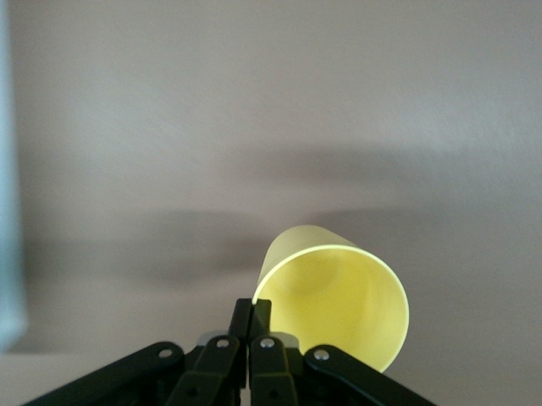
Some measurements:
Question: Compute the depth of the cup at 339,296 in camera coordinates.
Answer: 240mm.

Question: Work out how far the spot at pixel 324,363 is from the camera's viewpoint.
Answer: 105mm.

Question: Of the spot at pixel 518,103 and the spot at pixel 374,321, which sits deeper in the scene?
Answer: The spot at pixel 518,103.

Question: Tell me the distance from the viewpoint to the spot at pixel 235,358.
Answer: 111mm.

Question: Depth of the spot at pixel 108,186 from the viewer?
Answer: 284mm.

